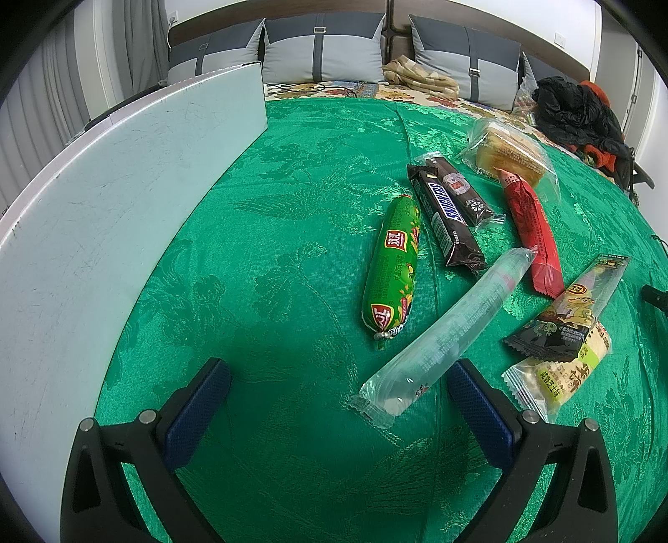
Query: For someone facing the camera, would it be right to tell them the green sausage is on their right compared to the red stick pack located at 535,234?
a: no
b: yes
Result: b
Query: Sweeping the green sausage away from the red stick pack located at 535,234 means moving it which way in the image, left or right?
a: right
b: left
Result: b
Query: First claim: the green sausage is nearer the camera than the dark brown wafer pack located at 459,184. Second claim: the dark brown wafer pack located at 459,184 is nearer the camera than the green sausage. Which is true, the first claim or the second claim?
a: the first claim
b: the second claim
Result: a
